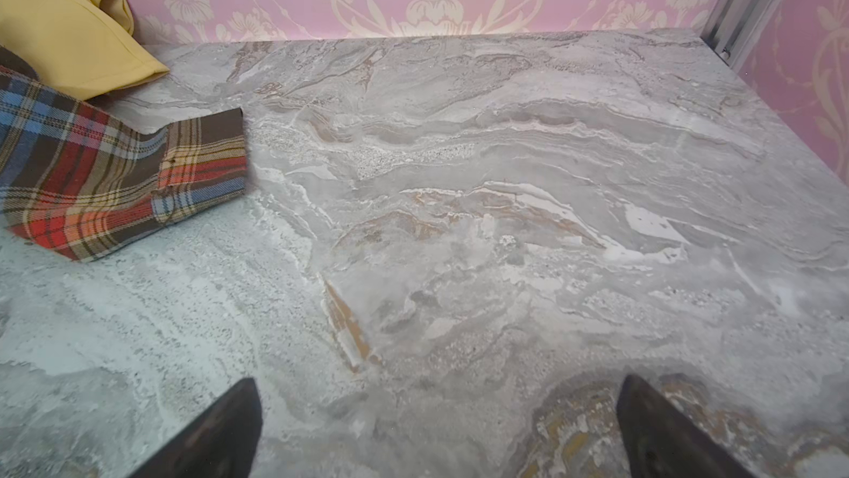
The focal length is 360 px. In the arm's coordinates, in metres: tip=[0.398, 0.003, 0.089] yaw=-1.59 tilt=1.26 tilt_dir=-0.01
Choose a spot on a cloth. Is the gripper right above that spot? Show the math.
Cloth: pixel (79, 183)
Spot straight below the gripper: (438, 463)
Error right in the image ≈ -0.234 m
Error up in the image ≈ 0.144 m
Image right, in the arm's axes = (cos(yaw), sin(yaw)) = (cos(-1.59), sin(-1.59)) = (-0.019, -1.000)
Image up, in the arm's axes = (-sin(yaw), cos(yaw)) = (1.000, -0.019)
Move = error right × image right + error up × image up = -0.234 × (-0.019, -1.000) + 0.144 × (1.000, -0.019) = (0.148, 0.231) m
New position = tip + move = (0.398, 0.003) + (0.148, 0.231) = (0.546, 0.234) m
Distance to move = √(0.148² + 0.231²) = 0.274 m
Lined up (within 0.02 m)? 0.274 ≥ 0.02, so no
